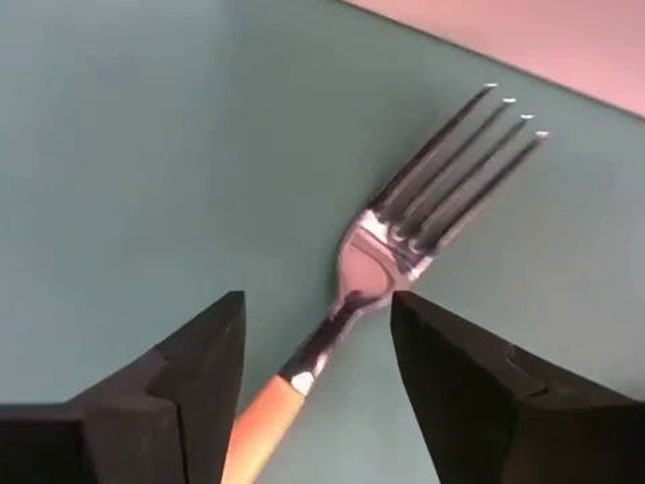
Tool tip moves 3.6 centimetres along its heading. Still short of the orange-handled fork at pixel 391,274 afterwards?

No.

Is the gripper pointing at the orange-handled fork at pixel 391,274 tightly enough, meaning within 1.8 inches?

Yes.

